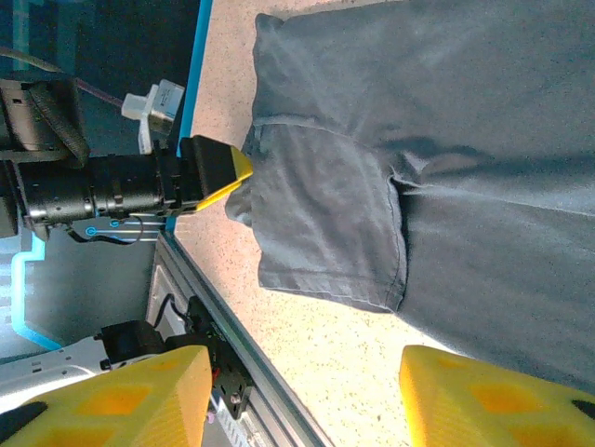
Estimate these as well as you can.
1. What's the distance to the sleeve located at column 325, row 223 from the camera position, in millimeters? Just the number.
348
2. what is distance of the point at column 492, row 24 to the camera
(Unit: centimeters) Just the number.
22.7
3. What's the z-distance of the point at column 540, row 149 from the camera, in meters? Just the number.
0.205
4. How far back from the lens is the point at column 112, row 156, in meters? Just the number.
0.329
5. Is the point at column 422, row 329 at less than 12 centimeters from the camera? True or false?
False
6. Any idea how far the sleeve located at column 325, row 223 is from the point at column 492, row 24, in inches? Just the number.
7.8
